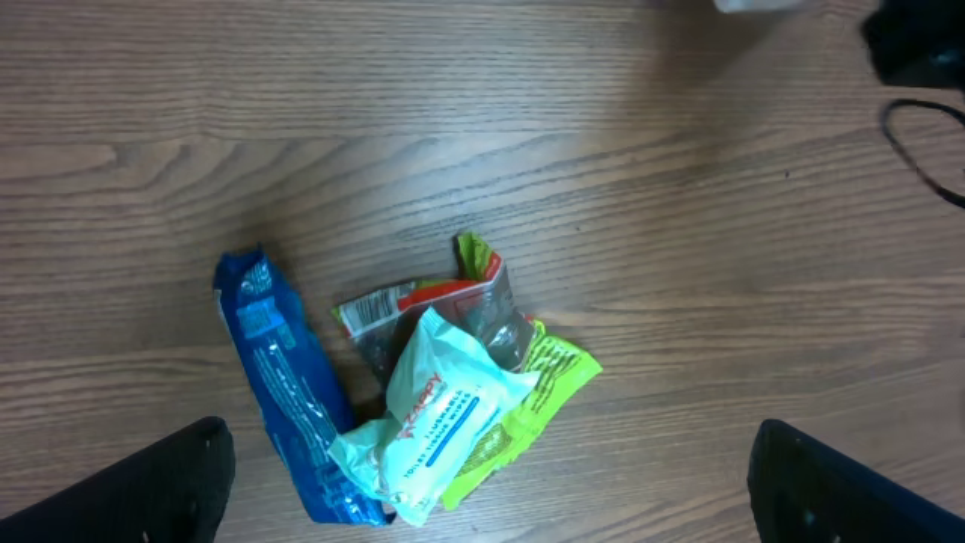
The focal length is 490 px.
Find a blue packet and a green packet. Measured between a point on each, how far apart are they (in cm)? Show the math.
Blue packet: at (279, 383), depth ~ 27.8 cm
Green packet: at (551, 376), depth ~ 33.2 cm
Offset in the image plane ~ 16.2 cm
Depth offset = 33.2 - 27.8 = 5.4 cm
Straight-line distance = sqrt(offset in the image plane**2 + depth offset**2) = sqrt(16.2**2 + 5.4**2) = 17.1 cm
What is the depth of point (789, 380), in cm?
39.4
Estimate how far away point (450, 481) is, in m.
0.285
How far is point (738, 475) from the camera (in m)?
0.091
